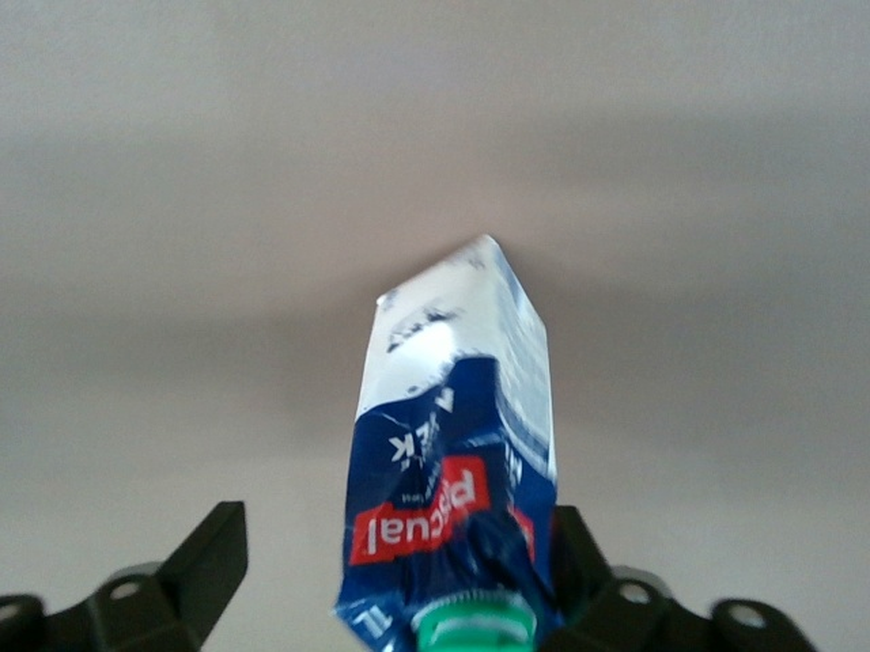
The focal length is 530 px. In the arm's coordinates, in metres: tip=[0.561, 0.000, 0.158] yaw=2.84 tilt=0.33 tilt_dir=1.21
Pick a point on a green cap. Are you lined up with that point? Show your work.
Green cap: at (466, 625)
Going straight down, the gripper lands at: (403, 519)
Error right in the image ~ 0.017 m
Error up in the image ~ 0.001 m
Image right, in the arm's axes = (cos(yaw), sin(yaw)) = (cos(2.84), sin(2.84)) = (-0.955, 0.297)
Image up, in the arm's axes = (-sin(yaw), cos(yaw)) = (-0.297, -0.955)
Move = error right * image right + error up * image up = 0.017 * (-0.955, 0.297) + 0.001 * (-0.297, -0.955) = (-0.017, 0.004) m
New position = tip + move = (0.561, 0.000) + (-0.017, 0.004) = (0.544, 0.004) m
Length of the move = sqrt((-0.017)**2 + 0.004**2) = 0.017 m
Lined up (within 0.02 m)? 0.017 < 0.02, so yes
